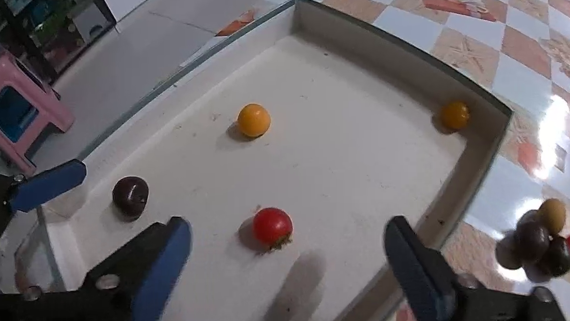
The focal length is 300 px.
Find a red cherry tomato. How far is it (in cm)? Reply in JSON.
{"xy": [273, 226], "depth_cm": 15.1}
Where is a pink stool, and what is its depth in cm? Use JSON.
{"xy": [38, 109], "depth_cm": 94.0}
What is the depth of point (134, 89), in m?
1.134
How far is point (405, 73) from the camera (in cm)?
21.6
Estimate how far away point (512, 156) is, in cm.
17.5
